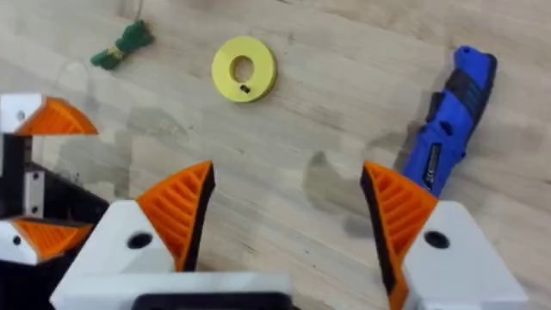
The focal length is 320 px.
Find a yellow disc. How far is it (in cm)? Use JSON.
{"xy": [244, 46], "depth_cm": 42.2}
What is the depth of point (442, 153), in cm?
34.0
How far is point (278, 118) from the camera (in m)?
0.430
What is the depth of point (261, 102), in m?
0.436
